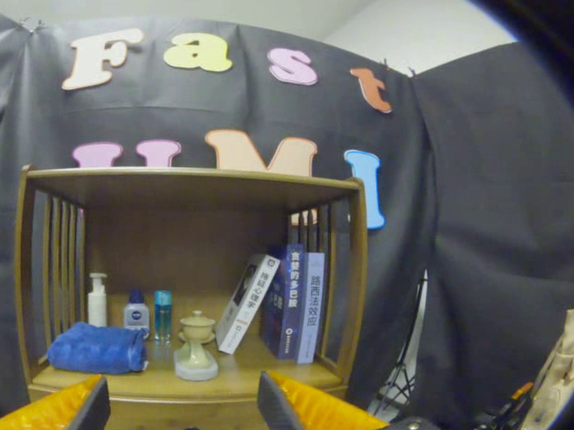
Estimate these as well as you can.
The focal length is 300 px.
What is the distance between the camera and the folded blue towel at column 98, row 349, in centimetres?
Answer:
36.1 centimetres
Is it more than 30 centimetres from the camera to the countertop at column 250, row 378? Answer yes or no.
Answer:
yes
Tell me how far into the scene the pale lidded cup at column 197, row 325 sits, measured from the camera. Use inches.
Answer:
23.2 inches
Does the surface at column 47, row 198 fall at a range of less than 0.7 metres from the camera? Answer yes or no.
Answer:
yes
